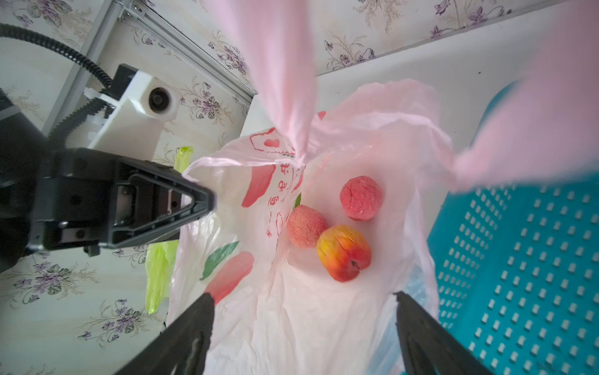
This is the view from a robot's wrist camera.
Left or right: where is the peach near 344,250 relative to the jaws? right
What's the approach-axis offset to the teal basket near 514,240 from the fingertips (inches)? Round it. 4
is the gripper right of the teal basket near 514,240
True or false? false
how far till the fingertips are even with the peach near 344,250
(in inches) Round it. 6
